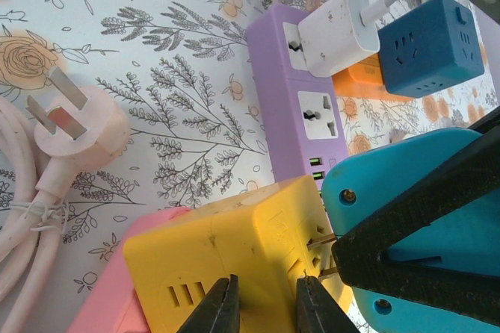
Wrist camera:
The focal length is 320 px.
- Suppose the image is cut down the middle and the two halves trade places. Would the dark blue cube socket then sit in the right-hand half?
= no
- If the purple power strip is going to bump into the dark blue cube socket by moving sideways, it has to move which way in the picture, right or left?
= right
